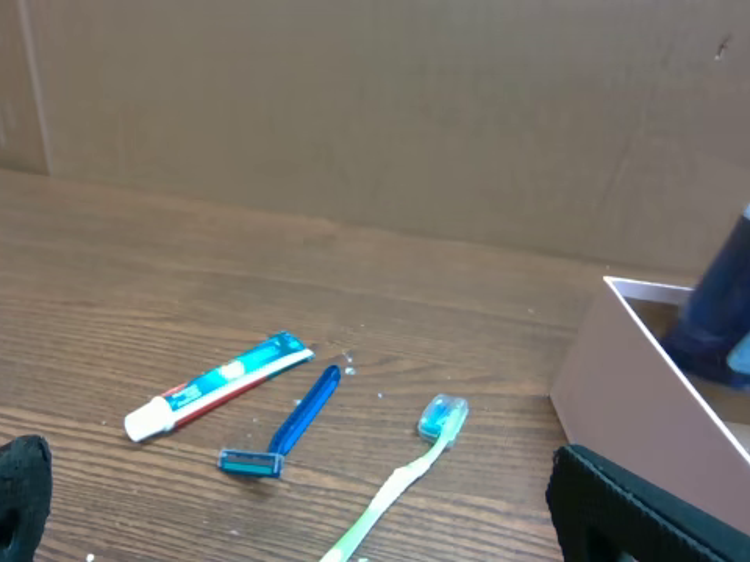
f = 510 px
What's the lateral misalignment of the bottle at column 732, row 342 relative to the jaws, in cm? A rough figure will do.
23 cm right
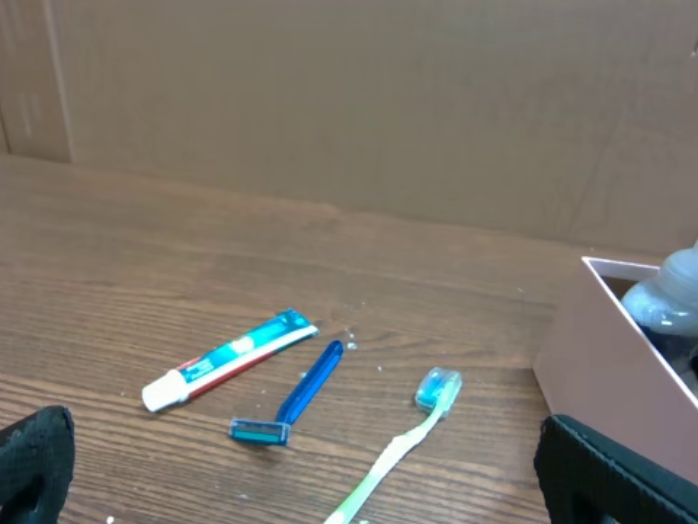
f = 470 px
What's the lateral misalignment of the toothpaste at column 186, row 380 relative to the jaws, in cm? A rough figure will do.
8 cm left
